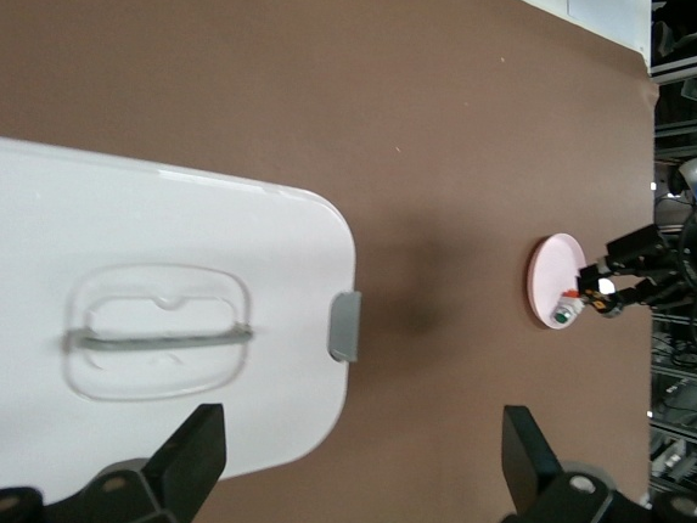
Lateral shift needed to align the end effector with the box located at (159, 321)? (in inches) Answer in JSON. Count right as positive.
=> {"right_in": -6.1}
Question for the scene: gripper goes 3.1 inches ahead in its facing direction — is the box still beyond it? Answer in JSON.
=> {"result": true}
